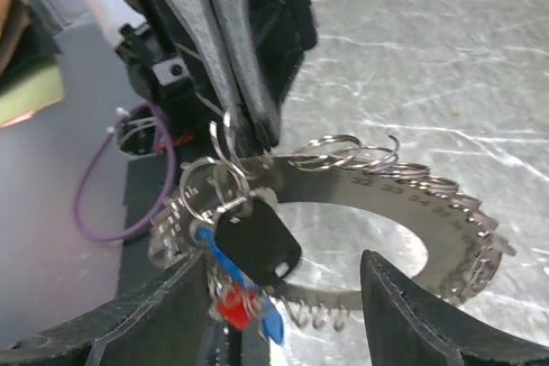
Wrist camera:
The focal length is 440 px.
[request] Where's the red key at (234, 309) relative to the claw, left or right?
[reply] Left.
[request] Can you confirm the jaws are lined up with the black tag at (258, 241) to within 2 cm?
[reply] Yep.
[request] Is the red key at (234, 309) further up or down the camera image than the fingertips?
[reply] Down.
